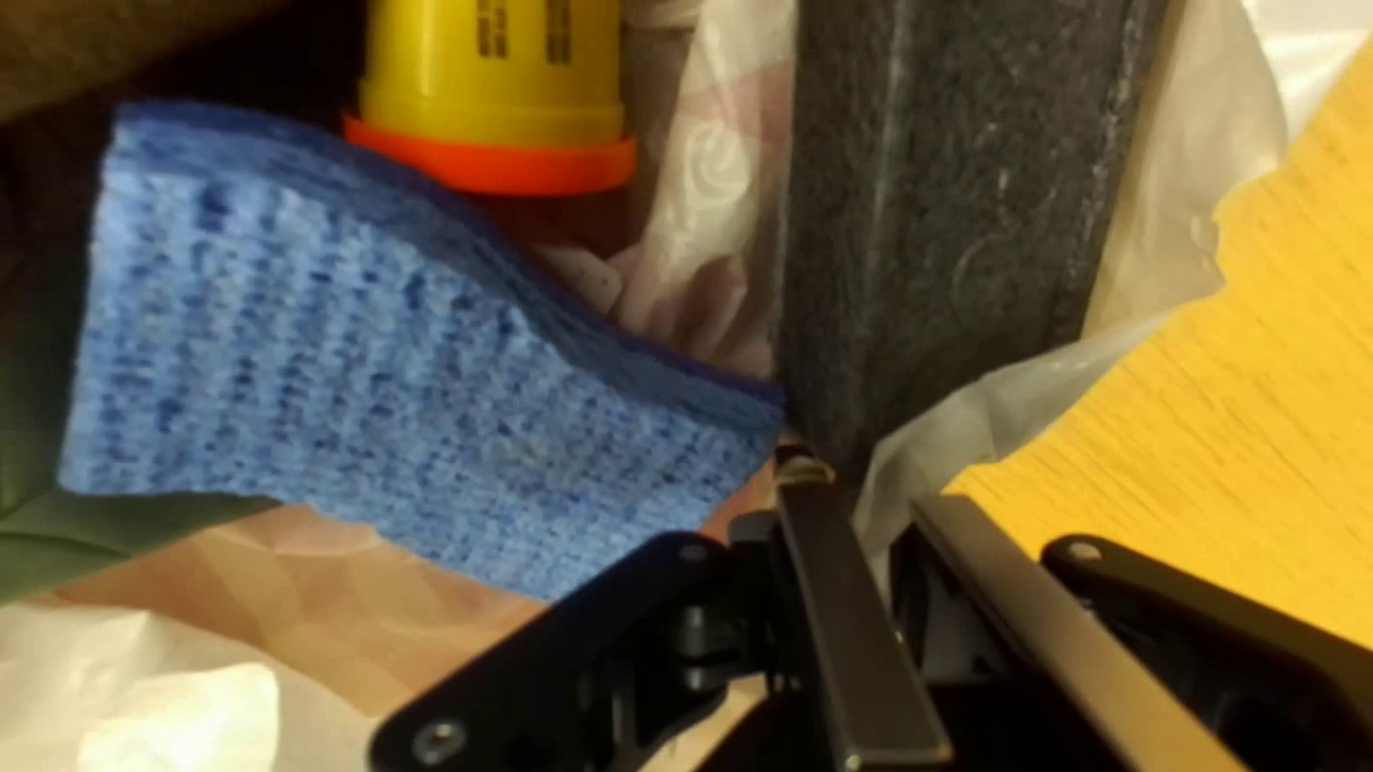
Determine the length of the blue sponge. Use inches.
Approximately 4.1 inches
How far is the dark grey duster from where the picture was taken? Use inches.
Approximately 4.8 inches
